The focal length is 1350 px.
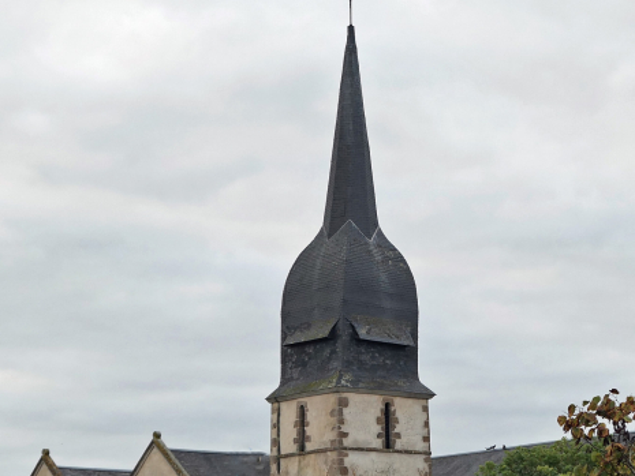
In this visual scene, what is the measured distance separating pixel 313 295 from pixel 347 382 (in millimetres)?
3121

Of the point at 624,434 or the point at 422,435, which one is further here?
the point at 422,435

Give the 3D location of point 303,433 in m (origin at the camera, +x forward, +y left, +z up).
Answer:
(42.09, 0.43, -6.11)

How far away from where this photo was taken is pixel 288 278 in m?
43.7

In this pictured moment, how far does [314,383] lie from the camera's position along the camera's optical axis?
4171 cm

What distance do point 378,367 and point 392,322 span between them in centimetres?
150

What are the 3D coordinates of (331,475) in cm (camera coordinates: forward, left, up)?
(4061, -41, -719)

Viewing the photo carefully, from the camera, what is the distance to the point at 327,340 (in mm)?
41881

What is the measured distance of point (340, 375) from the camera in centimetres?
4106

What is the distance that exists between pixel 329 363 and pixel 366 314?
1.91 m

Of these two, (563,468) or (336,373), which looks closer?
(563,468)

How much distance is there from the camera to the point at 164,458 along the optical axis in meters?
42.1

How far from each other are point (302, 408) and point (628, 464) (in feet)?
84.8

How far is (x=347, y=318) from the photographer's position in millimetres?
41469

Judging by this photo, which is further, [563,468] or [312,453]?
[312,453]

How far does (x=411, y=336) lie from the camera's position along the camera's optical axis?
141 ft

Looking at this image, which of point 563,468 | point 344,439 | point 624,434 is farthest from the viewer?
point 344,439

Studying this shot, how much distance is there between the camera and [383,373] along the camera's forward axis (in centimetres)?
4203

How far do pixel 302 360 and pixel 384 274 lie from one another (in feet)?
12.4

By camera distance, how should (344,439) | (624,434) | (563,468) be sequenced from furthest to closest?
(344,439) > (563,468) > (624,434)

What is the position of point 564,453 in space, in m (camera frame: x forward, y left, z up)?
(32.12, -5.91, -5.16)

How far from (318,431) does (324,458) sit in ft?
2.90

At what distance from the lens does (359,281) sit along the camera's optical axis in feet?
137
